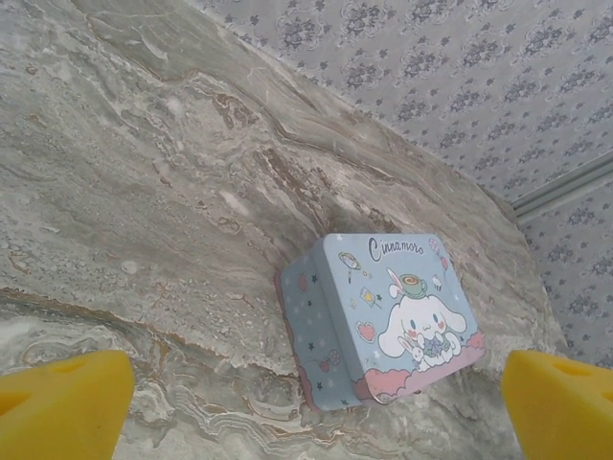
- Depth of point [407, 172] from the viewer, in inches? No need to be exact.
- The depth is 24 in.
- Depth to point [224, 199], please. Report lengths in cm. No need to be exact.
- 34 cm from the camera.
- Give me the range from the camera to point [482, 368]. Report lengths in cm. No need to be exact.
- 49 cm or so.
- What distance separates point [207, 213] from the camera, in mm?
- Estimated at 327 mm.
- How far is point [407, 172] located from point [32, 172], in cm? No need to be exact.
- Just about 50 cm.
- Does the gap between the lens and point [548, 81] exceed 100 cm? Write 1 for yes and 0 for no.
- 0
